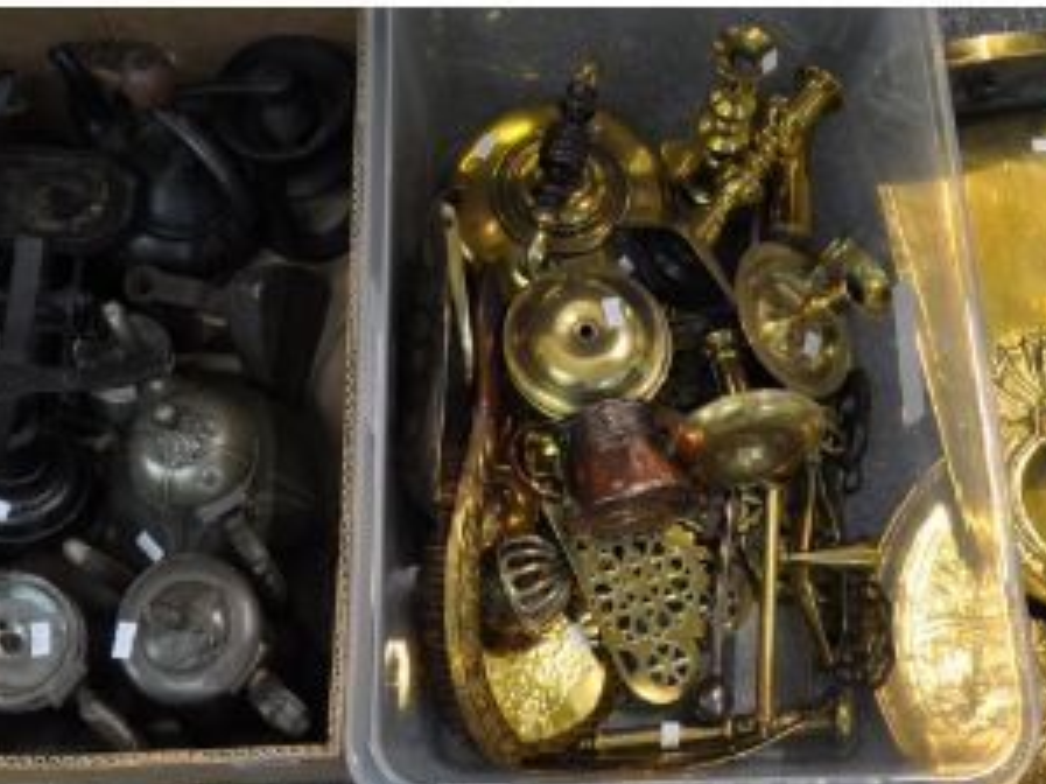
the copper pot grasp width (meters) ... 0.10
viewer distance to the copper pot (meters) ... 1.42
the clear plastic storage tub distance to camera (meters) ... 1.57
